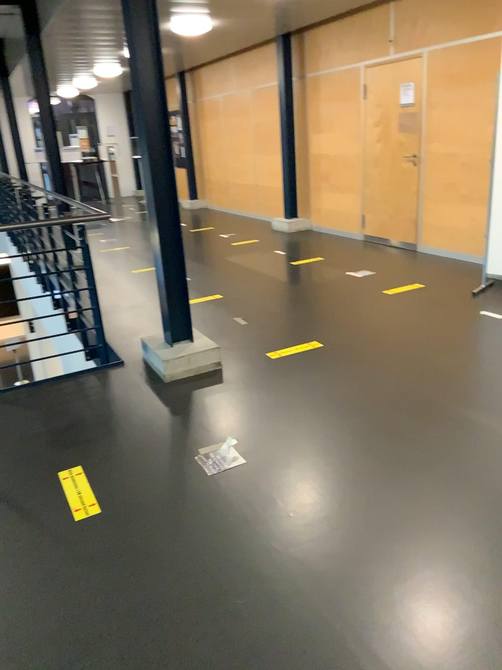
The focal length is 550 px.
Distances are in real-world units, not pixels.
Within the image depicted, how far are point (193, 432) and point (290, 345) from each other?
1.20 metres

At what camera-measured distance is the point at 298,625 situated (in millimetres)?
1656

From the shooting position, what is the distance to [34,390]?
3.40 meters

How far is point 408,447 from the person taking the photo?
252cm

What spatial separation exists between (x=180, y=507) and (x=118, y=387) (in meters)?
1.32

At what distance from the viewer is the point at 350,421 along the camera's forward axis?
279cm

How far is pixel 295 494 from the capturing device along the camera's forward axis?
2260 millimetres

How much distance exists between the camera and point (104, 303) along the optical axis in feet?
16.3

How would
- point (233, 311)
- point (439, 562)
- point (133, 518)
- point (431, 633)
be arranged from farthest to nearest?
point (233, 311) > point (133, 518) > point (439, 562) > point (431, 633)

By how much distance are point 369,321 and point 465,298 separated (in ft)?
3.17

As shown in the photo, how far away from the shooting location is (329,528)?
2.05 m

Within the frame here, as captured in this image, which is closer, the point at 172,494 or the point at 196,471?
the point at 172,494

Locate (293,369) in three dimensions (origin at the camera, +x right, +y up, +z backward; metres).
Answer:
(0.27, -0.26, -3.45)

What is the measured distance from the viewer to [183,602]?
69.5 inches

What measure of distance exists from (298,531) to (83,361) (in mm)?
2113

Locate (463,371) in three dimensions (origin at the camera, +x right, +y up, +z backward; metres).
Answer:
(1.25, -0.26, -3.26)

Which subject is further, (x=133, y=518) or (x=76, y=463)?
(x=76, y=463)

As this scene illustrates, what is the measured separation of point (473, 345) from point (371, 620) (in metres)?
2.37

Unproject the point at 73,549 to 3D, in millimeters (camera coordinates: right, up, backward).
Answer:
(-647, -812, -2031)

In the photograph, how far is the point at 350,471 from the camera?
2381 mm

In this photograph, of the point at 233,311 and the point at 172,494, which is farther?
the point at 233,311

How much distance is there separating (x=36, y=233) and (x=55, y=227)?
0.37 feet

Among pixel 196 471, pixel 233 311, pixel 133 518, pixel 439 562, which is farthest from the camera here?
pixel 233 311
